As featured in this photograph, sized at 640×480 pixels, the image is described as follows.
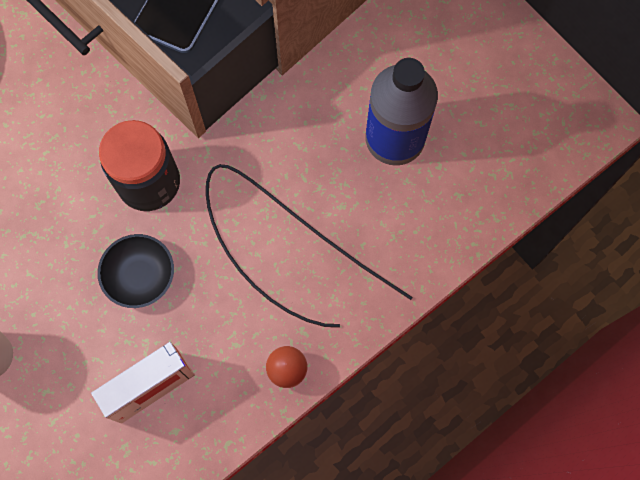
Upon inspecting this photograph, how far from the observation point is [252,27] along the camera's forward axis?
890 mm

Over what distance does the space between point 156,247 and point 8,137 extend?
0.22 meters

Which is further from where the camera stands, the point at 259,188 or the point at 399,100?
the point at 259,188

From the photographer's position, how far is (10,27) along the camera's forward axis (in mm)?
1023

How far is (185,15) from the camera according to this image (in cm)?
100.8

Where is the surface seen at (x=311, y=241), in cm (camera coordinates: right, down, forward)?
(-0.9, 0.2, 94.8)

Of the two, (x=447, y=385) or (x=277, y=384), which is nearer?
(x=277, y=384)

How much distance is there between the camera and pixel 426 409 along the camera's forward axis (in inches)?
59.10

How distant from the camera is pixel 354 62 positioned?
1.01m

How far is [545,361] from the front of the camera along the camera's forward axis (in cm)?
152.5

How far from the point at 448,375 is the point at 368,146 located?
0.67 m

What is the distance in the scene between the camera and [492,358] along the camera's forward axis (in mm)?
1526

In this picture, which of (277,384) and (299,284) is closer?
(277,384)

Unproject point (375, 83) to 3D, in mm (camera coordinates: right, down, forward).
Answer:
(56, -158, 875)

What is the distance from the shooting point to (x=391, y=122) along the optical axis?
86.8cm

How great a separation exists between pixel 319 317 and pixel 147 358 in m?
0.19

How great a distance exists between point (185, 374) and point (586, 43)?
57.8cm
